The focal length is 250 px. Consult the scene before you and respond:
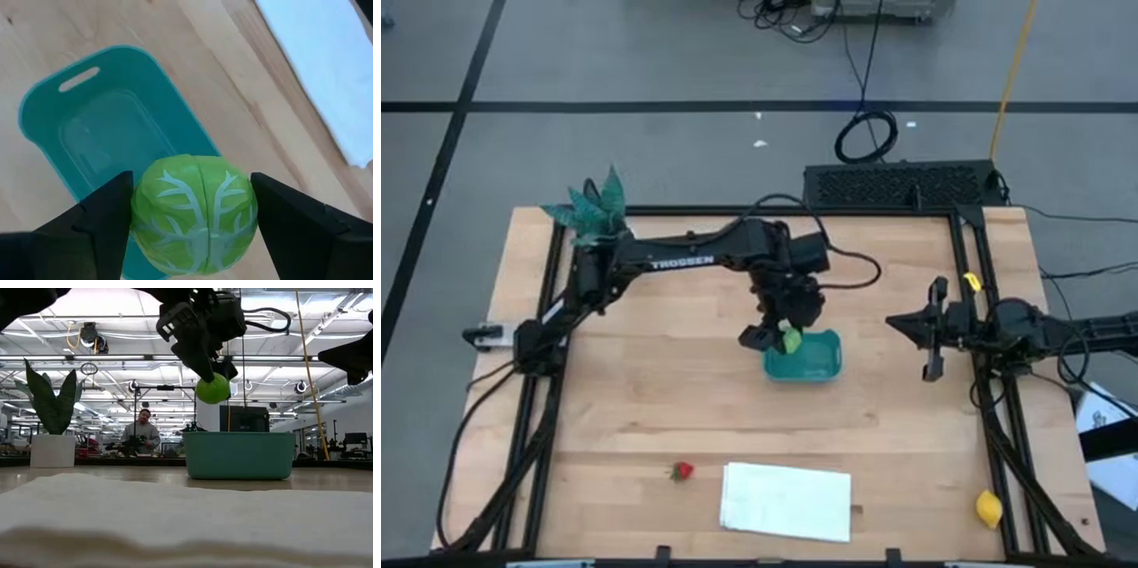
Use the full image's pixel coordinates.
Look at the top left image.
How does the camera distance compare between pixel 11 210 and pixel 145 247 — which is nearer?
pixel 145 247

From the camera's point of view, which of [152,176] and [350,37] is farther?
[350,37]

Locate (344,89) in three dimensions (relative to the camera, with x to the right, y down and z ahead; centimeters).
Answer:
(18.5, -5.9, 30.2)

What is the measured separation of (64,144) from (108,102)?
5.2 centimetres

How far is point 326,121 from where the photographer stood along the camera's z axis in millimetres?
290

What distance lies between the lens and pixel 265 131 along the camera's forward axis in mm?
269

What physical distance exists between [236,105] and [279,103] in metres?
0.05

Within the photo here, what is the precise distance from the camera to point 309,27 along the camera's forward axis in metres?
0.30

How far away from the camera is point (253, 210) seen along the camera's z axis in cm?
9.4

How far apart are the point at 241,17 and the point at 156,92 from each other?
0.502ft

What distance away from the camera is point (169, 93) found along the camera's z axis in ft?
0.62

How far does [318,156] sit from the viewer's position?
284 mm

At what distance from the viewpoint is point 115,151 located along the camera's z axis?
21.8 centimetres

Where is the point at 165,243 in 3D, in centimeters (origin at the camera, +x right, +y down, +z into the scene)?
(-0.7, 3.6, 8.6)

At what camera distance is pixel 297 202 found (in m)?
0.08

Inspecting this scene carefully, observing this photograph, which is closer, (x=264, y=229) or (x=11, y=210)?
(x=264, y=229)

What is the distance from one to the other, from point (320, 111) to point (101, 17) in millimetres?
252
